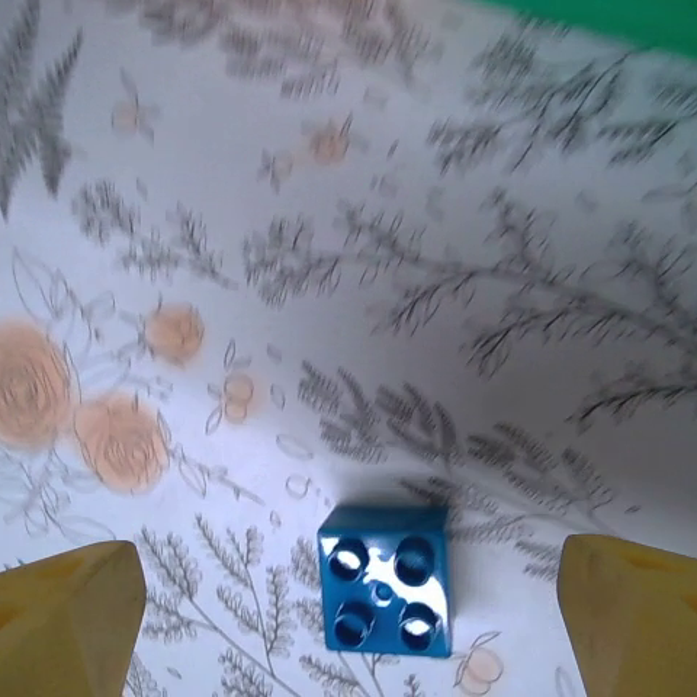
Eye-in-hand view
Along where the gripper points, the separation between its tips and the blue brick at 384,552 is 34 millimetres.
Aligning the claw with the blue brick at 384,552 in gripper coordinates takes 9 millimetres right and 31 millimetres down.
